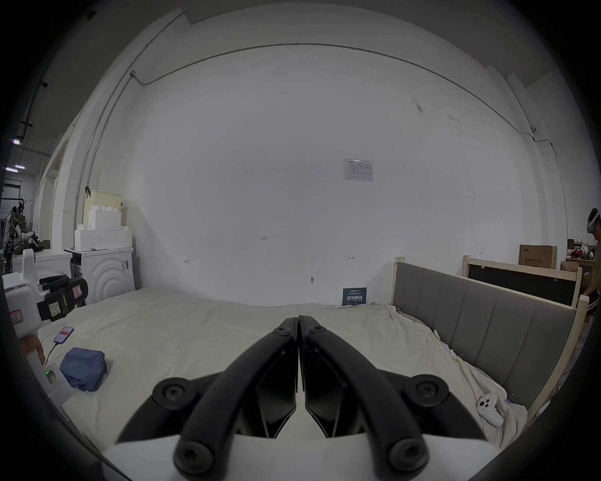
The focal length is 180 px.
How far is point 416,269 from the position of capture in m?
0.849

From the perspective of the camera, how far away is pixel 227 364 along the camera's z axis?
1.636 ft

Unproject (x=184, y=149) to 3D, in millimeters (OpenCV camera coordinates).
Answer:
(-1006, -787, 1185)

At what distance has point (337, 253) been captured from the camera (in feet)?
3.923

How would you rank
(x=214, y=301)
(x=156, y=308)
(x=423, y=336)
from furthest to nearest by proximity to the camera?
(x=214, y=301) → (x=156, y=308) → (x=423, y=336)

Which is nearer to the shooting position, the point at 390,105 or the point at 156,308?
the point at 156,308

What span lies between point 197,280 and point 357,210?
51.33 inches

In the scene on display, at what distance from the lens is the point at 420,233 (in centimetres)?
118.5

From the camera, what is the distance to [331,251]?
1.196 m

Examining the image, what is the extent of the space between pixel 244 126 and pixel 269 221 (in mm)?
811

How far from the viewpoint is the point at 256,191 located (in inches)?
46.90

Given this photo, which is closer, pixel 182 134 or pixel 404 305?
pixel 404 305

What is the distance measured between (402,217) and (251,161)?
3.933ft

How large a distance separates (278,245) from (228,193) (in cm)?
52.7

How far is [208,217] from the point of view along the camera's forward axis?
3.926 feet

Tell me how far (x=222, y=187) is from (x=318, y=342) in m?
1.335

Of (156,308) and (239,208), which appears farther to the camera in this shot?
(239,208)

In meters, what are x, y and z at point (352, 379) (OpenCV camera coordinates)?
(0.019, 0.050, 0.049)

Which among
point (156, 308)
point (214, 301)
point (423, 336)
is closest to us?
point (423, 336)

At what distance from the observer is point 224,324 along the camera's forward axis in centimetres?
80.5

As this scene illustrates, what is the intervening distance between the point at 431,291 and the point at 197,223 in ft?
5.063

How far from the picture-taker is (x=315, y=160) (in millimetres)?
1187

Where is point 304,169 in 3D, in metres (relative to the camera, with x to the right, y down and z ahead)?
(0.027, -0.502, 1.188)
